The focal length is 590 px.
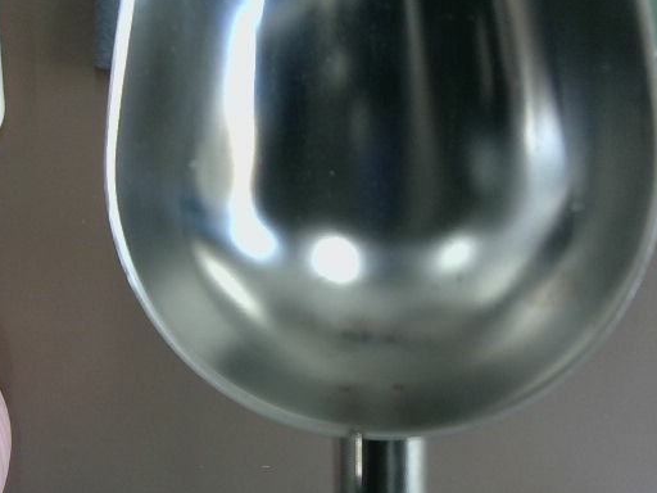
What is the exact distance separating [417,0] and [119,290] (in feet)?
1.25

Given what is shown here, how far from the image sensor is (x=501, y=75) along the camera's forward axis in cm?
10.6

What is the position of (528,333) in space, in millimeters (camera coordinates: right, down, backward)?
(33, 14, -98)

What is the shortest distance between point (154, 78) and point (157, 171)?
0.01 m

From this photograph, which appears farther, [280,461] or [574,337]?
[280,461]

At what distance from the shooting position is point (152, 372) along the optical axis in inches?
18.29

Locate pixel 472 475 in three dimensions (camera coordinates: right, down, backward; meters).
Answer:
(0.128, 0.203, -0.523)

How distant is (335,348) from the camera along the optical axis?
9.5 centimetres

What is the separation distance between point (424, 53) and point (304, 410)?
6.4 cm

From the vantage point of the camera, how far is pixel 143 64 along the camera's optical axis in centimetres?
9.1

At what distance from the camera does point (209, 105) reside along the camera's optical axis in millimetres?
98

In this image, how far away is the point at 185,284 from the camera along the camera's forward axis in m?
0.09

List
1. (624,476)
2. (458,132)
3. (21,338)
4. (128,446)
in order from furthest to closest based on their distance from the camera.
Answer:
(624,476) > (128,446) > (21,338) > (458,132)

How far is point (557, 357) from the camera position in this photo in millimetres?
97

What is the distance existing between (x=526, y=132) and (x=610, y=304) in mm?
33

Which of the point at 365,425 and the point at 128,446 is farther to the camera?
the point at 128,446

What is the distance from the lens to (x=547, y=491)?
1.758ft

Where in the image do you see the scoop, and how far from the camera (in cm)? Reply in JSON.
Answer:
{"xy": [383, 168], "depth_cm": 10.4}
